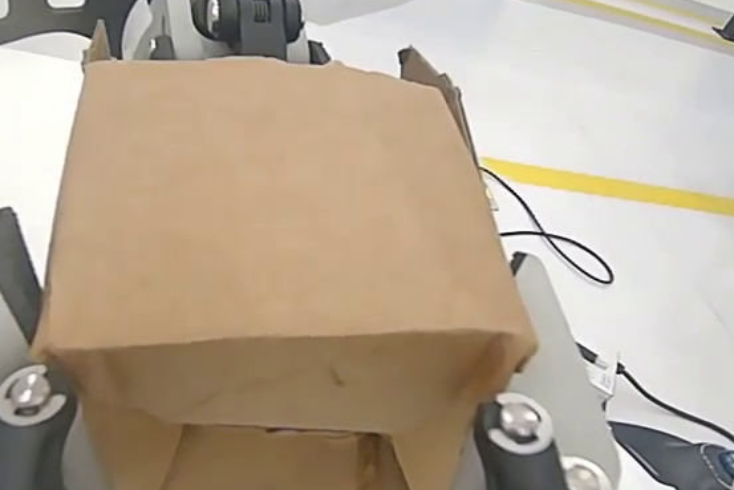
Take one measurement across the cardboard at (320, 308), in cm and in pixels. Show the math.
Actual size ≈ 7.3 cm
Endpoints: (44, 311), (523, 306)
Size in pixels = √((523 - 44)² + (311 - 306)²) = 479 px
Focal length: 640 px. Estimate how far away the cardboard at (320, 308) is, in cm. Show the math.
Distance from the camera = focal length × actual size / size in pixels = 640 × 7.3 / 479 = 9.8 cm
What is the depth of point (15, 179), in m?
0.438
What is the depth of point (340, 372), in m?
0.098
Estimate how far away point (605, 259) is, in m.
1.666
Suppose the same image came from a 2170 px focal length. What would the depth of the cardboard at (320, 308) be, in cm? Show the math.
Distance from the camera = focal length × actual size / size in pixels = 2170 × 7.3 / 479 = 33.1 cm
